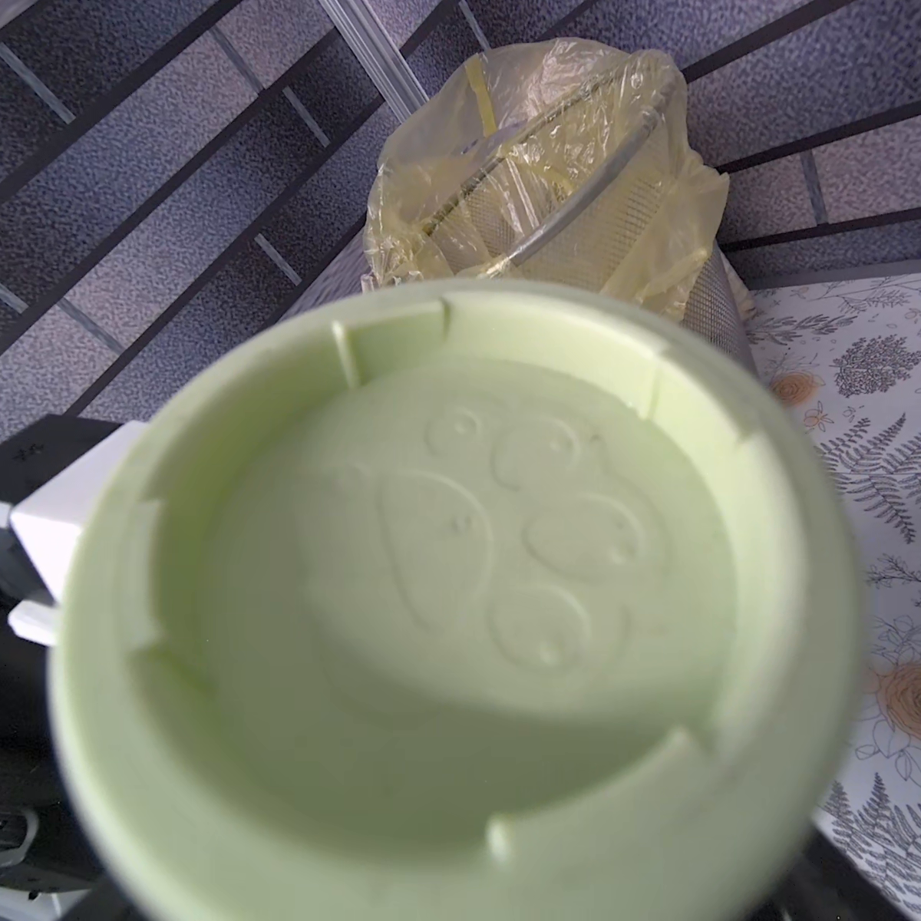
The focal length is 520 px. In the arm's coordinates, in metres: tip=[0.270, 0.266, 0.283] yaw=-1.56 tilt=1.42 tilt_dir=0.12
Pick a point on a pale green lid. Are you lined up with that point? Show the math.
Pale green lid: pixel (520, 443)
Going straight down, the gripper lands: below the image
Offset right in the image ≈ 0.038 m
Offset up in the image ≈ 0.013 m
Image right, in the arm's axes = (cos(yaw), sin(yaw)) = (cos(-1.56), sin(-1.56)) = (0.011, -1.000)
Image up, in the arm's axes = (-sin(yaw), cos(yaw)) = (1.000, 0.011)
Move = offset right × image right + offset up × image up = 0.038 × (0.011, -1.000) + 0.013 × (1.000, 0.011) = (0.013, -0.038) m
Goal = tip + move = (0.270, 0.266) + (0.013, -0.038) = (0.283, 0.228) m
Length of the move = √(0.013² + (-0.038)²) = 0.040 m
Lined up (within 0.02 m)? 0.040 ≥ 0.02, so no
